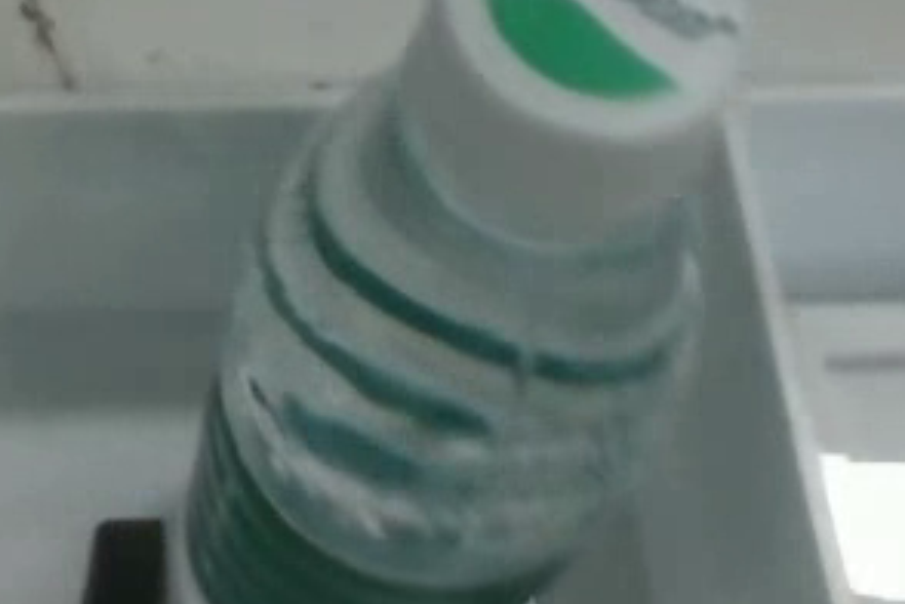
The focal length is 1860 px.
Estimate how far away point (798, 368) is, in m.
0.308
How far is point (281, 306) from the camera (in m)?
0.250
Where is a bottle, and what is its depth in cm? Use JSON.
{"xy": [460, 337], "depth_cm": 22.8}
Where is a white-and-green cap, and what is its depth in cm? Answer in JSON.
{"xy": [571, 66], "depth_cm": 20.0}
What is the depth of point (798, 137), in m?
0.340
